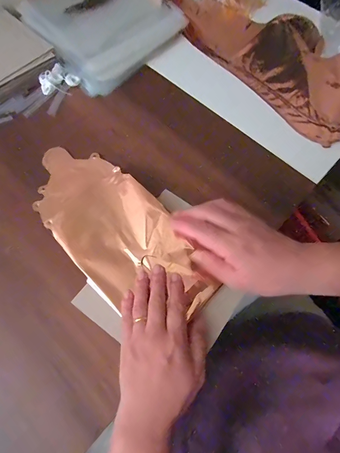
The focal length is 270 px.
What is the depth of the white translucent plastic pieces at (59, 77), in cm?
44.1
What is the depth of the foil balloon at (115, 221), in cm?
35.1
